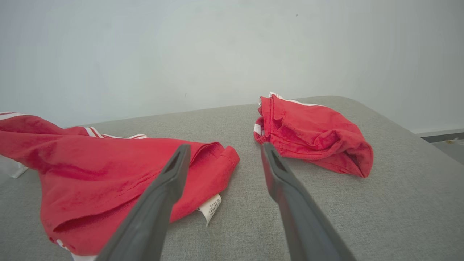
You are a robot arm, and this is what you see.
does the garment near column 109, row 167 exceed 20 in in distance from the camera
No.
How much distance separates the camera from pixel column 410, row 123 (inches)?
29.0 in.
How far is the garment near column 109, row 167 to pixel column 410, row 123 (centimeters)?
107.3 cm.
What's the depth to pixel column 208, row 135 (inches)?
13.3 in.
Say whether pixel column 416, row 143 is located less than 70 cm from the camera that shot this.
Yes.
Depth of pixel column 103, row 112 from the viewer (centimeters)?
65.9 cm.
